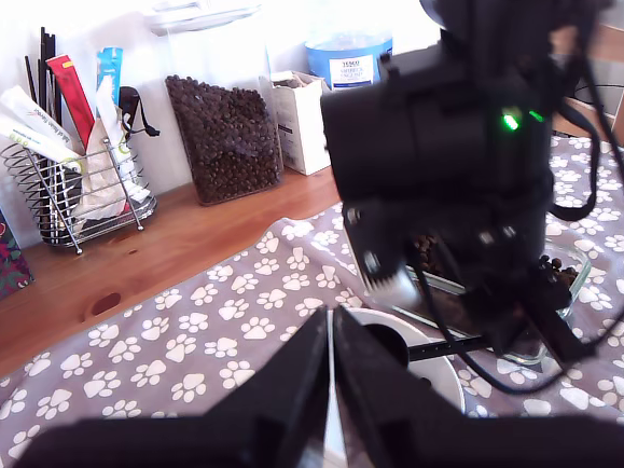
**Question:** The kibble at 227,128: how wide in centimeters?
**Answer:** 13.2

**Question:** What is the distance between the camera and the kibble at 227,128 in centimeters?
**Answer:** 70.8

